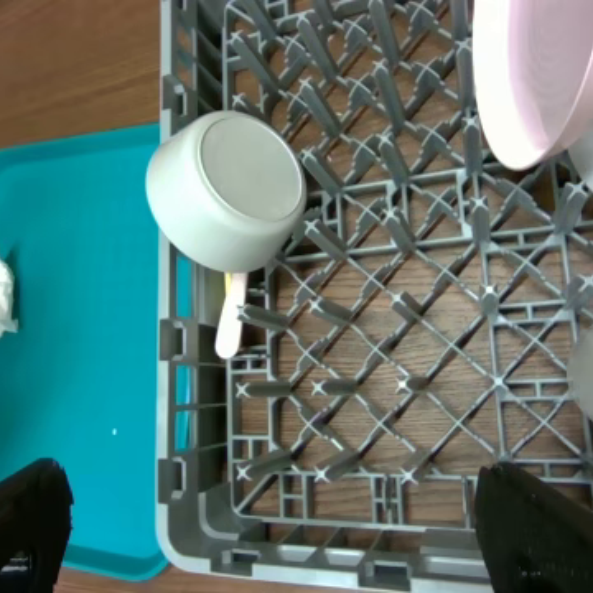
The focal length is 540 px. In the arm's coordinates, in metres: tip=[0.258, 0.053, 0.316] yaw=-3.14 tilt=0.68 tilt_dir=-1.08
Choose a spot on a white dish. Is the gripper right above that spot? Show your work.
White dish: at (552, 42)
Spot straight below the gripper: (428, 408)
Offset right in the picture ~ 0.087 m
Offset up in the picture ~ 0.222 m
Picture right, in the arm's axes = (cos(yaw), sin(yaw)) = (cos(-3.14), sin(-3.14)) = (-1.000, -0.002)
Picture up, in the arm's axes = (-sin(yaw), cos(yaw)) = (0.002, -1.000)
Move = offset right * picture right + offset up * picture up = 0.087 * (-1.000, -0.002) + 0.222 * (0.002, -1.000) = (-0.087, -0.222) m
New position = tip + move = (0.258, 0.053) + (-0.087, -0.222) = (0.171, -0.169) m
Distance to move = sqrt((-0.087)**2 + (-0.222)**2) = 0.238 m
Lined up (within 0.02 m)? 0.238 >= 0.02, so no
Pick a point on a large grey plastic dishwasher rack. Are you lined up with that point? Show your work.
Large grey plastic dishwasher rack: at (420, 206)
Spot straight below the gripper: (428, 408)
Offset right in the picture ~ -0.001 m
Offset up in the picture ~ 0.153 m
Picture right, in the arm's axes = (cos(yaw), sin(yaw)) = (cos(-3.14), sin(-3.14)) = (-1.000, -0.002)
Picture up, in the arm's axes = (-sin(yaw), cos(yaw)) = (0.002, -1.000)
Move = offset right * picture right + offset up * picture up = -0.001 * (-1.000, -0.002) + 0.153 * (0.002, -1.000) = (0.001, -0.153) m
New position = tip + move = (0.258, 0.053) + (0.001, -0.153) = (0.259, -0.100) m
Distance to move = sqrt(0.001**2 + (-0.153)**2) = 0.153 m
Lined up (within 0.02 m)? 0.153 >= 0.02, so no
